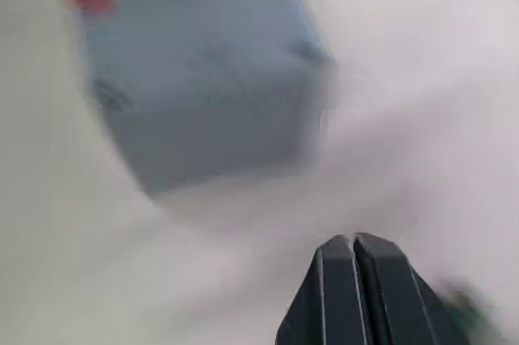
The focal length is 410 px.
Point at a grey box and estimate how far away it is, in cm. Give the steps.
Position in the image: (207, 64)
Opposite edges: (92, 89), (322, 52)
Size in the image = √((322 − 92)² + (89 − 52)²) = 233 px
Real size ≈ 7.1 cm
Distance = focal length × real size / size in the image = 410 × 7.1 / 233 = 12.5 cm
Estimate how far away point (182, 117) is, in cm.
12.5
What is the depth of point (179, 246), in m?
0.155
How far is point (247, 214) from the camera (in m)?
0.163
